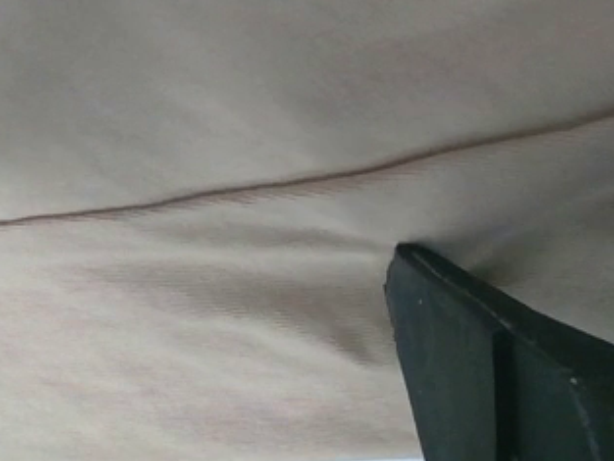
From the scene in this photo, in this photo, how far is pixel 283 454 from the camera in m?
0.226

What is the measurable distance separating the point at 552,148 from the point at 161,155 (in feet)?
0.211

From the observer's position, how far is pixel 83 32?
12.9 cm

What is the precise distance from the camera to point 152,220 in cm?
16.3

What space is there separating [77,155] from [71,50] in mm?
25

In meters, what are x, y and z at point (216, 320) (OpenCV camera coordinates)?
(-0.020, 0.019, 0.184)

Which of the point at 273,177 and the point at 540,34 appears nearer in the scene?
the point at 540,34

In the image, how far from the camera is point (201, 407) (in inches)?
8.49

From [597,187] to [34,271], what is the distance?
117mm

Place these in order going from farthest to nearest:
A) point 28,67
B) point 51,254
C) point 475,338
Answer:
point 51,254
point 28,67
point 475,338

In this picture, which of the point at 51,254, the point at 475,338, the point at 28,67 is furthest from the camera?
the point at 51,254

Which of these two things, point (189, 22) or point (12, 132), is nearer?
point (189, 22)

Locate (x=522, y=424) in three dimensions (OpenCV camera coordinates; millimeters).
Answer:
(24, 22, 102)

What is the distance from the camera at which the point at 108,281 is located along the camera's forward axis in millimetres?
182

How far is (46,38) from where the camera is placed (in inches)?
5.19

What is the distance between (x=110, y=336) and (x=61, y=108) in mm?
72

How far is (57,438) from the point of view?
0.250 meters

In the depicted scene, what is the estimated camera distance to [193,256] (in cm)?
16.9

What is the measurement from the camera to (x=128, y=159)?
0.493 ft

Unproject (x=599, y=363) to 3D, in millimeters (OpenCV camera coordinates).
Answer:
(30, 14, 95)

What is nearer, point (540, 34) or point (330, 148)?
point (540, 34)

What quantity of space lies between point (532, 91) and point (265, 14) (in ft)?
0.130

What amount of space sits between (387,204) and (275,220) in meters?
0.021
